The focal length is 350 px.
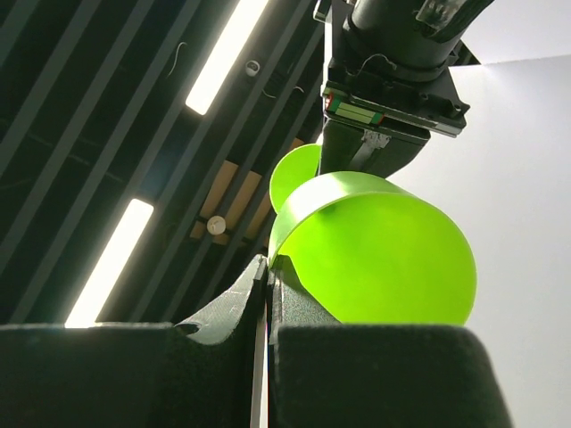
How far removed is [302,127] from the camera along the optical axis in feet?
6.657

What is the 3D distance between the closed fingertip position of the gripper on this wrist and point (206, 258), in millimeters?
1813

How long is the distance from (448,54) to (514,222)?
0.626 m

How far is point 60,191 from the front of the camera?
144.2 centimetres

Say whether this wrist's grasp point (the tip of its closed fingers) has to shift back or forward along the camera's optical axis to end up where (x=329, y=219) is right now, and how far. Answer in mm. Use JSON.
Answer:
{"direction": "forward", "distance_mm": 34}

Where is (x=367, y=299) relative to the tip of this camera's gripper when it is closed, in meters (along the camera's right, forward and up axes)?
(0.045, 0.020, -0.021)

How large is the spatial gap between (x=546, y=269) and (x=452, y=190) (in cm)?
25.6

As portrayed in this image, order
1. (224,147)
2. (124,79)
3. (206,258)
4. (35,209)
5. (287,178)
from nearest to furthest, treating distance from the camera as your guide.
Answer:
1. (287,178)
2. (35,209)
3. (124,79)
4. (224,147)
5. (206,258)

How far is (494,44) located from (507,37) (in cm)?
3.7

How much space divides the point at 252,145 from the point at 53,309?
47.35 inches

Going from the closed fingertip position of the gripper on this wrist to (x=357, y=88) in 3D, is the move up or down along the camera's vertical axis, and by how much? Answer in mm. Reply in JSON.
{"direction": "up", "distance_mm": 83}

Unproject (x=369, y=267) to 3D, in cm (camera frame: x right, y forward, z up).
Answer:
(4.0, 17.3, -2.4)

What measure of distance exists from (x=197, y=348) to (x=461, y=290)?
132 mm

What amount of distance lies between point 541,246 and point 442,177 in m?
0.266

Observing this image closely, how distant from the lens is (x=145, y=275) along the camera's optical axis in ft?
5.649

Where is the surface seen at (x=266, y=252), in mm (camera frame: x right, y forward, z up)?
(-132, 2062, -200)

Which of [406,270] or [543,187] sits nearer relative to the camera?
[406,270]

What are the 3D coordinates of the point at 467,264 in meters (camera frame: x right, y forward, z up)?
(0.072, 0.141, -0.018)

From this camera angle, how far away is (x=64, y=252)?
4.946ft

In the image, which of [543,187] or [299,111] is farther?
[299,111]

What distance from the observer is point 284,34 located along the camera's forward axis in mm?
1783

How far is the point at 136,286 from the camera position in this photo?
1.716m

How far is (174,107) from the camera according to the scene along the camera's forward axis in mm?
1546

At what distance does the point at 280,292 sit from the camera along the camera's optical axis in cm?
9.9

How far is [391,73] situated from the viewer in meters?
0.181

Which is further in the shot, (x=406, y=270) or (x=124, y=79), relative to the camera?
(x=124, y=79)

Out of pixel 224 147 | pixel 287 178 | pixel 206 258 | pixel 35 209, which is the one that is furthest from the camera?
pixel 206 258
